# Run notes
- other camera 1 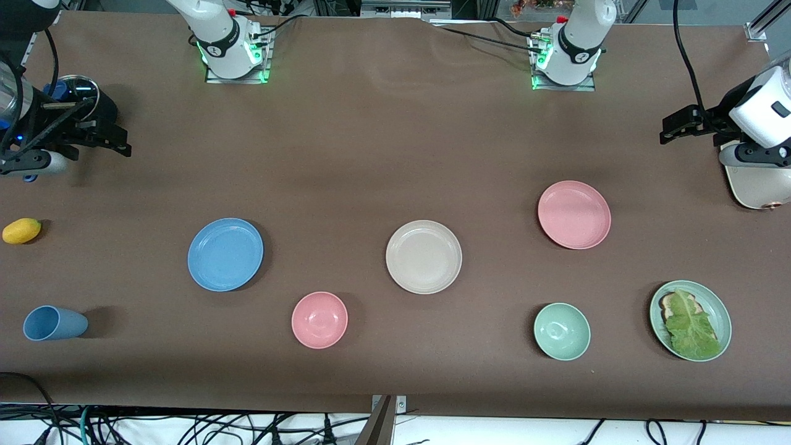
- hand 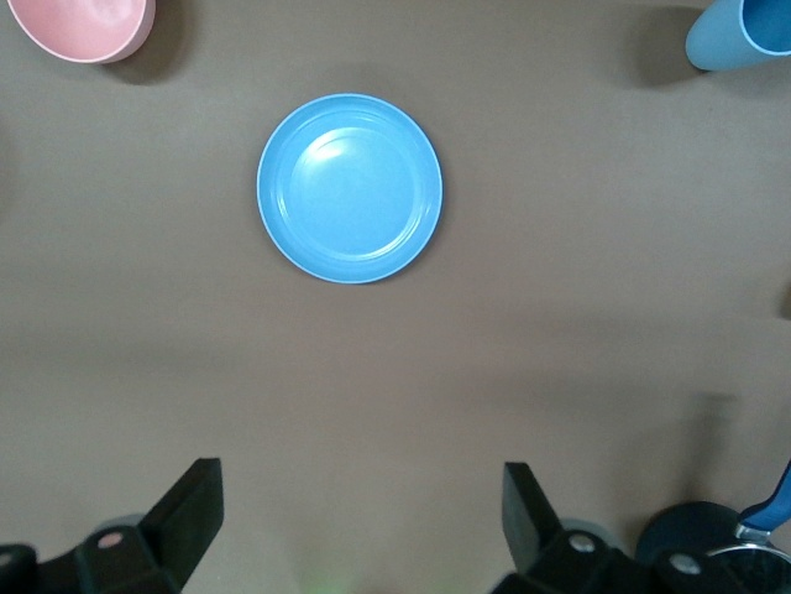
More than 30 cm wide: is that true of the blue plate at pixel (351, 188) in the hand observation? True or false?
False
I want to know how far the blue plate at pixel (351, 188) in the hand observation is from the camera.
Roughly 52.7 cm
